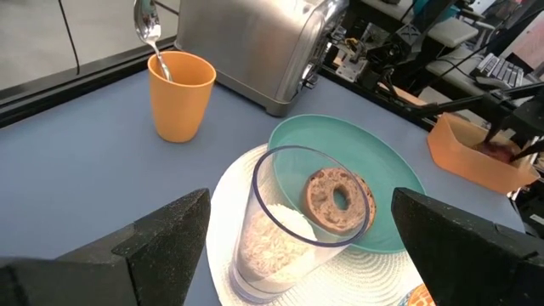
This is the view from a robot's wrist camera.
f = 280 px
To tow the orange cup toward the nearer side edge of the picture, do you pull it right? No
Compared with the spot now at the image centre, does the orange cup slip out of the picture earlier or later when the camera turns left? Later
